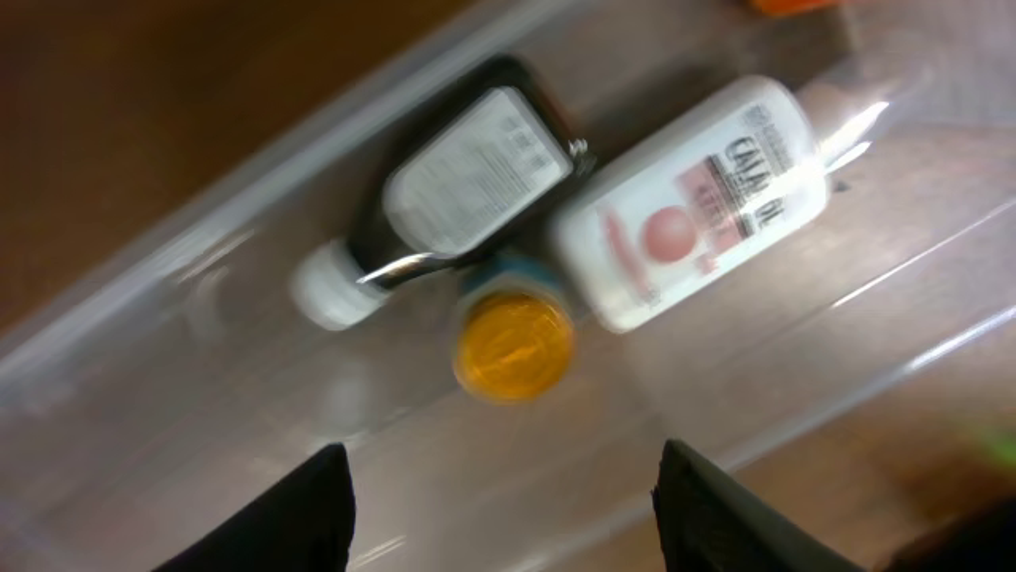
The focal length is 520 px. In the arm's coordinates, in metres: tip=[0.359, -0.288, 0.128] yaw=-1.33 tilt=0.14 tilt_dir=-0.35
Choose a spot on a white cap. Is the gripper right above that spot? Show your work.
White cap: at (337, 301)
Spot straight below the gripper: (488, 303)
Gap right in the picture ≈ -0.055 m
Gap up in the picture ≈ -0.004 m
Picture right, in the arm's axes = (cos(yaw), sin(yaw)) = (cos(-1.33), sin(-1.33)) = (0.238, -0.971)
Picture up, in the arm's axes = (-sin(yaw), cos(yaw)) = (0.971, 0.238)
Move = gap right × picture right + gap up × picture up = -0.055 × (0.238, -0.971) + (-0.004) × (0.971, 0.238) = (-0.017, 0.052) m
New position = tip + move = (0.359, -0.288) + (-0.017, 0.052) = (0.342, -0.236) m
Distance to move = √((-0.017)² + 0.052²) = 0.055 m
Lined up (within 0.02 m)? 0.055 ≥ 0.02, so no
